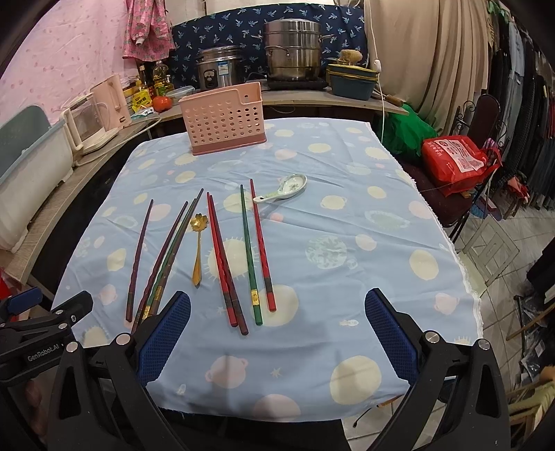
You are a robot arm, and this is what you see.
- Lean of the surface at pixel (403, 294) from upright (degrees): 90 deg
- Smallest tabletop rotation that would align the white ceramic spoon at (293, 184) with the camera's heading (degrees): 47 deg
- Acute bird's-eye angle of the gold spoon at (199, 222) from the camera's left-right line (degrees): 83 deg
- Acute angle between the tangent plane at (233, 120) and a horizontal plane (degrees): 89 deg
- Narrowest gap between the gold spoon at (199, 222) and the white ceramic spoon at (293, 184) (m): 0.077 meters
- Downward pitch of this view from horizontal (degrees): 46 deg
